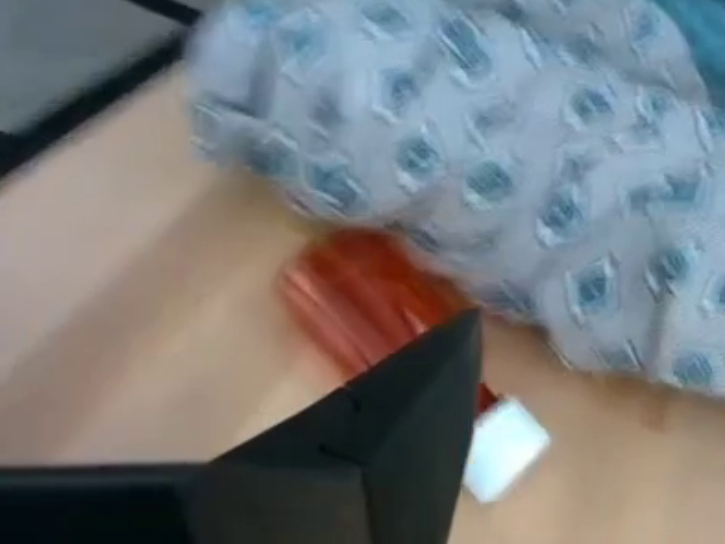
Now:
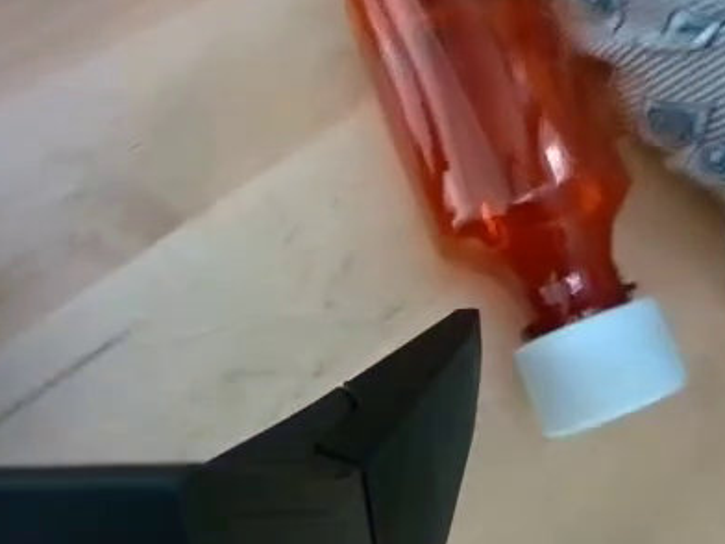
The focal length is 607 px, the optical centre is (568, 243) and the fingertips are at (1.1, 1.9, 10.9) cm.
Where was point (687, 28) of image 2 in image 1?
[477, 247]
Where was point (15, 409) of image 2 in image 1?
out of view
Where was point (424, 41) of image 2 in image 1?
[331, 298]
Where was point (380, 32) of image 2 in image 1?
[302, 303]
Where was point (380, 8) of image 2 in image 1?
[297, 290]
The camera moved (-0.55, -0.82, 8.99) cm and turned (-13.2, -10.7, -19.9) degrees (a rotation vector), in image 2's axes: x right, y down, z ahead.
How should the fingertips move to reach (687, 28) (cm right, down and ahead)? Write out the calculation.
Match in image 1: (477, 247)
Lens distortion: small
With the camera's turn undone = (477, 247) rotated by (13.2, 10.7, 19.9) degrees = (617, 96)
Disparity in x = 617 - 687 = -70 px
Pixels from centre = 617 - 568 = 49 px
Depth = (focal length × move right - pixels from centre × move ahead) / disparity = (607 × (-0.55) - 49 × 8.99) / (-70) = (-333.85 - 440.51) / (-70) = -774.36 / (-70) = 11.1 cm
Right of the camera = (x - centre x) × depth / focal length = (687 - 568) × 11.1 / 607 = 2.2 cm
Down from the camera = (y - centre y) × depth / focal length = (28 - 243) × 11.1 / 607 = -3.9 cm
From the fingertips = (right, down, depth) - fingertips = (2.2, -3.9, 11.1) - (1.1, 1.9, 10.9) = (1.1, -5.8, 0.2) cm
Between the fingers? no
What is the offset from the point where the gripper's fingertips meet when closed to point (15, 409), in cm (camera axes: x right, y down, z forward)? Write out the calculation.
Match in image 1: out of view, so can't triangulate
Depth ≈ 10.8 cm
Right of the camera ≈ -10.0 cm
Down from the camera ≈ 3.0 cm
From the fingertips = (right, down, depth) - fingertips = (-10.0, 3.0, 10.8) - (1.1, 1.9, 10.9) = (-11.1, 1.1, -0.1) cm
Between the fingers? no
